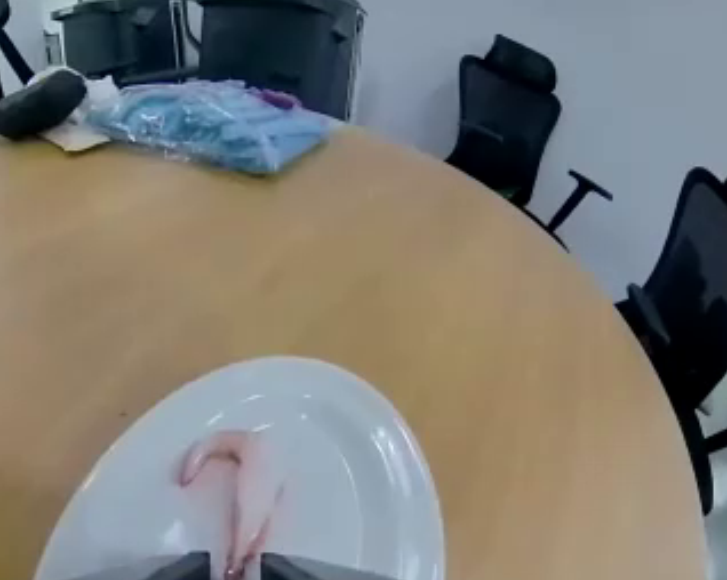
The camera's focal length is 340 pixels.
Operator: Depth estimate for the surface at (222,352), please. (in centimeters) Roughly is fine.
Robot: 15 cm.
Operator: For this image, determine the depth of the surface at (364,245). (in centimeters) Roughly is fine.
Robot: 27 cm.
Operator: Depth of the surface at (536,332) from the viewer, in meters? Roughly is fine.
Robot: 0.26 m.
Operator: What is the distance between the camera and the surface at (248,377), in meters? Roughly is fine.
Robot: 0.13 m.
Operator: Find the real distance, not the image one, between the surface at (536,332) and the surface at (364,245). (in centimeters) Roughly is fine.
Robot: 14 cm.
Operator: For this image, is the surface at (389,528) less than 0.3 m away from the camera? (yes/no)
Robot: Yes.
